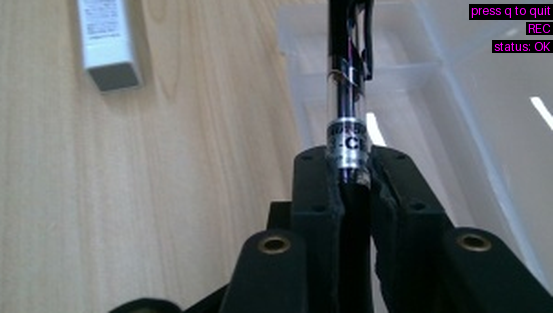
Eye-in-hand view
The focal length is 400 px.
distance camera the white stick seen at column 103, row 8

181 millimetres

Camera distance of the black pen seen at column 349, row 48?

99 millimetres

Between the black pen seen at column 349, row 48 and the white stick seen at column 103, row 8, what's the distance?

131 millimetres

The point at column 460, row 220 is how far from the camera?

166 millimetres

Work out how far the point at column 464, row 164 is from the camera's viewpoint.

178 millimetres

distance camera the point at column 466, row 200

170 millimetres

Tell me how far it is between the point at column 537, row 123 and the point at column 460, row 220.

73 millimetres

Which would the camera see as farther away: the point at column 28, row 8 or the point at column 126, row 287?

the point at column 28, row 8

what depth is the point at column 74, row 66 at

192 millimetres

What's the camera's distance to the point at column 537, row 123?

190 millimetres

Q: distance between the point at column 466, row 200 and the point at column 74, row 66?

189 millimetres

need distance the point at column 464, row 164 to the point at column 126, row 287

151 millimetres

